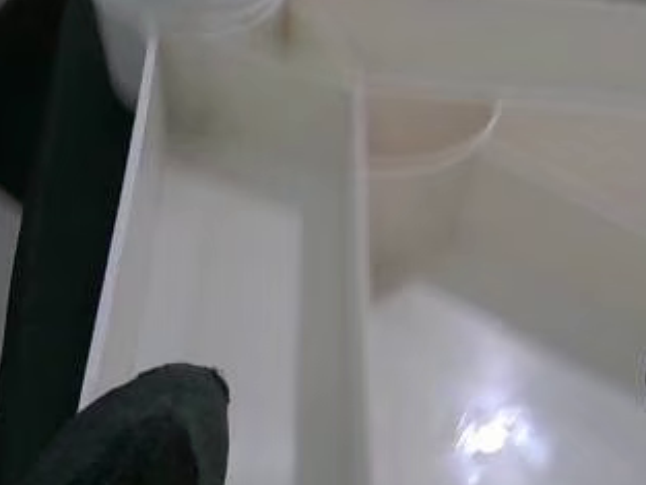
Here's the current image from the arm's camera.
- Need depth of the spot at pixel 554,362 from the camera. Roughly is fine.
- Around 24 centimetres
- Along the viewing direction, how far away is the spot at pixel 486,261? Roughly is fine.
- Around 26 centimetres
- Distance of the spot at pixel 554,362 relative to the spot at pixel 31,217? Roughly is fine.
- Around 16 centimetres
- What is the distance between the camera and the spot at pixel 3,448? Roughly is fine.
- Around 21 centimetres
- farther from camera: the spot at pixel 436,473 or the spot at pixel 444,192?
- The spot at pixel 444,192
